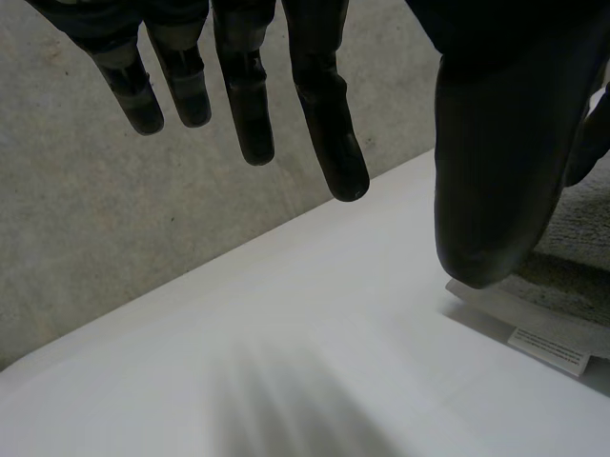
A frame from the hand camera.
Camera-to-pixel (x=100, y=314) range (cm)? 65.3
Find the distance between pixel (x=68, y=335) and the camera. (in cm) 63.0
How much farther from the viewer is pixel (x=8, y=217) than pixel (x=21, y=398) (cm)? 11.2
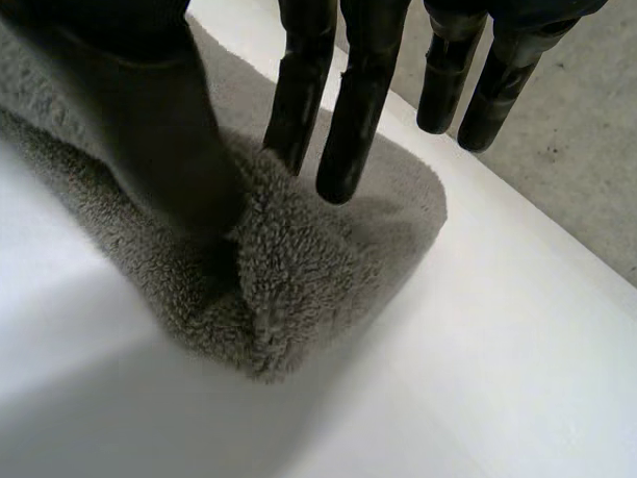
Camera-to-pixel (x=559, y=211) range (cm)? 61.1
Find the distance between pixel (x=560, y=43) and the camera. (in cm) 57.2
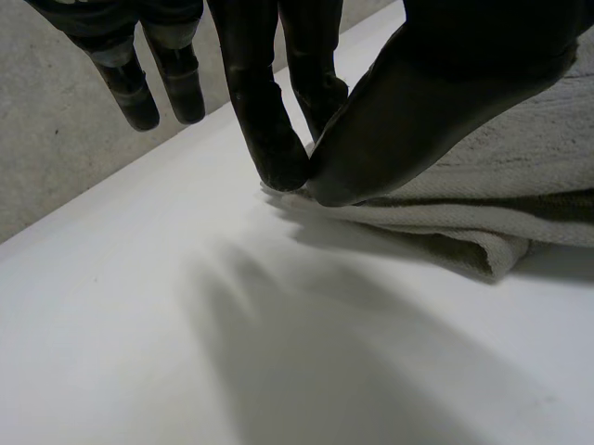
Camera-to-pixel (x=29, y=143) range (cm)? 56.6
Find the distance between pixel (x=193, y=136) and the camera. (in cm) 60.9
